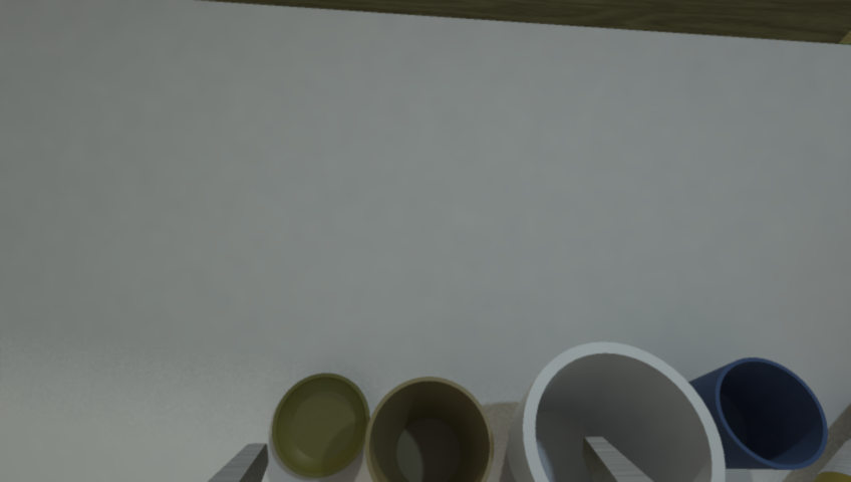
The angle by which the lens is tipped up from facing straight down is 28°.
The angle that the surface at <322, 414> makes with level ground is 0°.
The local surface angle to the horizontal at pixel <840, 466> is 81°.
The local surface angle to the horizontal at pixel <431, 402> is 83°.
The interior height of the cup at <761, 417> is 55 millimeters.
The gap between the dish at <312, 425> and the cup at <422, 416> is 16 millimeters.
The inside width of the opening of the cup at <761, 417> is 48 millimeters.
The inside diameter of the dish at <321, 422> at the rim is 53 millimeters.
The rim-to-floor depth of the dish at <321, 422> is 8 millimeters.
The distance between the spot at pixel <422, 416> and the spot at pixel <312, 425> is 68 millimeters.
